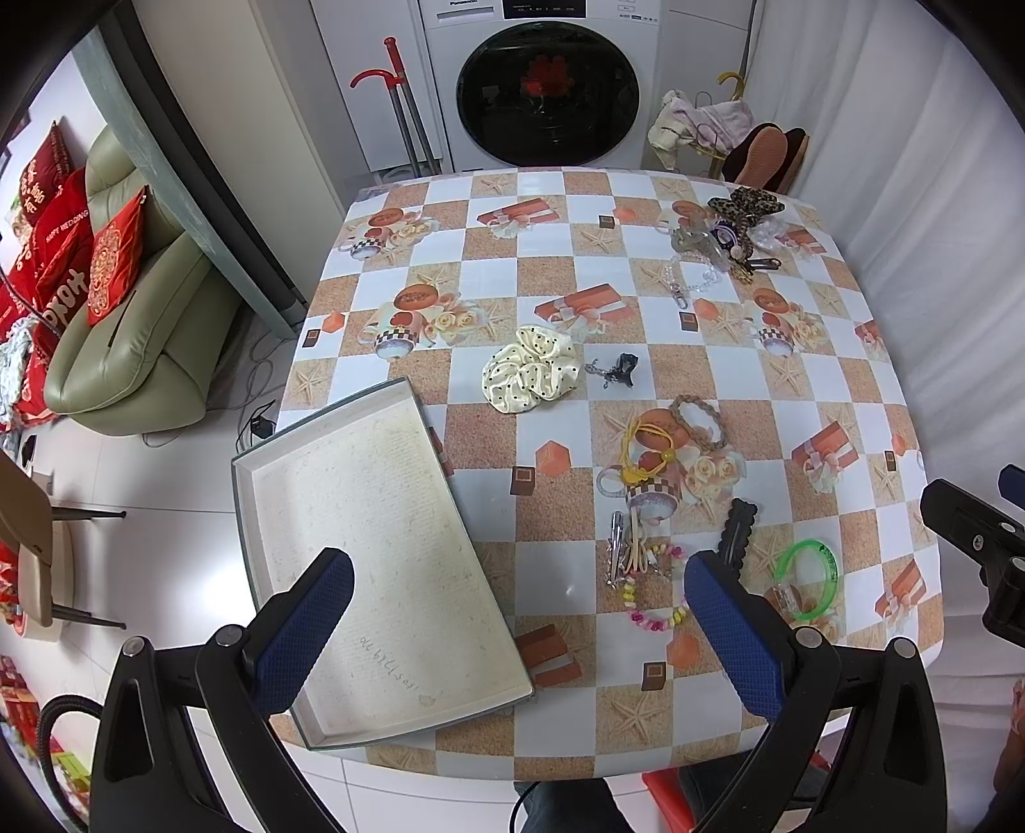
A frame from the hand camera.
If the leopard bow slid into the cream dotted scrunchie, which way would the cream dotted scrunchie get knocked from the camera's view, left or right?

left

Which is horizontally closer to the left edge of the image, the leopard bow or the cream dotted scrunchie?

the cream dotted scrunchie

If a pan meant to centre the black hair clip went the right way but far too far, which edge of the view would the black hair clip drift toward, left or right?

left

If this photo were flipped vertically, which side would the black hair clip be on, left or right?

right

